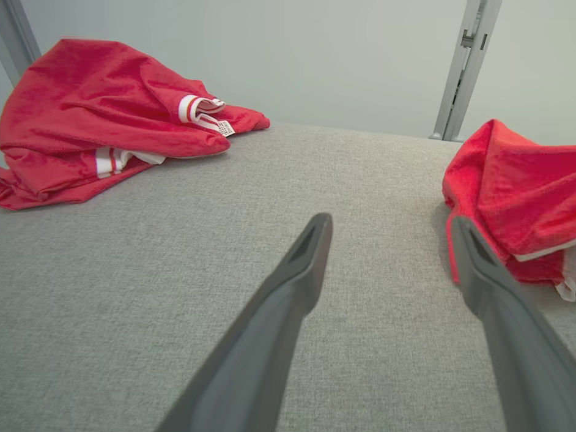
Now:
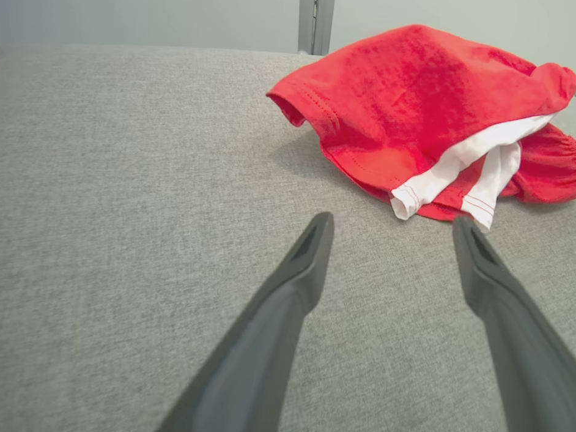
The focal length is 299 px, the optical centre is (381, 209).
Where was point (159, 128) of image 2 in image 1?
[376, 192]
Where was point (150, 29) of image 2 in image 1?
[331, 110]
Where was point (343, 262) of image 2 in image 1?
hidden
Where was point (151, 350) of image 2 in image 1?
[390, 337]
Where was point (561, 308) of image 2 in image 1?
out of view
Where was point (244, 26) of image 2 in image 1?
[397, 111]
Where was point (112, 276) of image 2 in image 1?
[364, 285]
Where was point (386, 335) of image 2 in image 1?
hidden
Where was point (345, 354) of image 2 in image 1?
hidden
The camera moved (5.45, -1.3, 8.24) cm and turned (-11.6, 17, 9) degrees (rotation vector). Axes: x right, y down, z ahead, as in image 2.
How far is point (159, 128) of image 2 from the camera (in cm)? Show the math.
Match in image 1: (376, 192)
Lens distortion: small
Corrected for the turn = (376, 192) rotated by (11.6, -17, -9) degrees = (274, 135)
Shift in x = 274 − 159 = 115 px
Pixels from centre = 274 − 381 = -107 px
Depth = (focal length × move right − pixels from centre × move ahead) / shift = (299 × 5.45 − (-107) × 8.24) / 115 = (1629.55 − (-881.68)) / 115 = 2511.23 / 115 = 21.8 cm
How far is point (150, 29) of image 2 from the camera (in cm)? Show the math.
Match in image 1: (331, 110)
Lens distortion: too large to triangulate
Depth ≈ 55.6 cm
